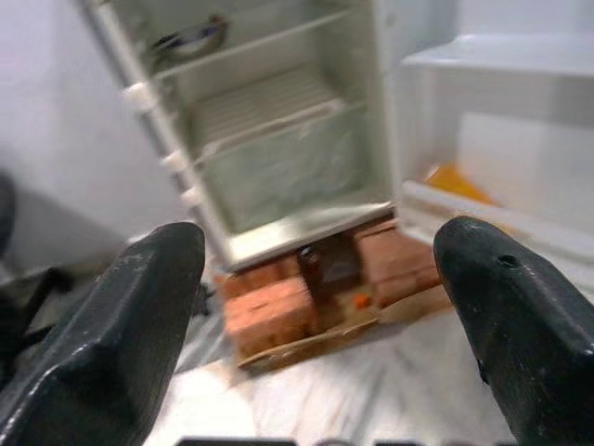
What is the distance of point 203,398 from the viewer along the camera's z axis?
0.92 metres

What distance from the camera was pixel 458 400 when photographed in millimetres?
806

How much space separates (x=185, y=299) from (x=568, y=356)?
0.07 m

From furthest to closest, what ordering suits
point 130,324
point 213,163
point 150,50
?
point 213,163 > point 150,50 > point 130,324

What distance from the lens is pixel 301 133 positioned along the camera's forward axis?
827 mm

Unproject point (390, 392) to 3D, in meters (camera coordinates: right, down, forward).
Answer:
(0.204, 0.381, 0.841)

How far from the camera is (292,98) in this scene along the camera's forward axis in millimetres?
848

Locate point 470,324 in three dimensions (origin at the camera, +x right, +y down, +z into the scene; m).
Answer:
(0.039, 0.023, 0.085)

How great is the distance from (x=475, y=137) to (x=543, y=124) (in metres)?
0.10

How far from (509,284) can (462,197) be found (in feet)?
2.15

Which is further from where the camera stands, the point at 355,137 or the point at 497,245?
the point at 355,137

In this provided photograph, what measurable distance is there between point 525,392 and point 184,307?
0.07 m

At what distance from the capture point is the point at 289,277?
0.95 metres

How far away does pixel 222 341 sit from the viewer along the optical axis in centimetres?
102.4

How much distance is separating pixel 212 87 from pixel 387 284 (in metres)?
0.66

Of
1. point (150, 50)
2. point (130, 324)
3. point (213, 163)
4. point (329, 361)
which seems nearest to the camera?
point (130, 324)

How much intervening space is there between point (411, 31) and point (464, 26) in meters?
0.07

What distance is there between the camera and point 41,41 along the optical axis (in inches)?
35.07

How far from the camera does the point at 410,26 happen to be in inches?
20.69

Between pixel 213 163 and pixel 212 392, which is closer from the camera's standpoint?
pixel 213 163

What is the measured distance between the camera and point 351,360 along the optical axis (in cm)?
90.7

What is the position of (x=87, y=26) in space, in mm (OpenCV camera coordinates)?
(-302, -279, 537)
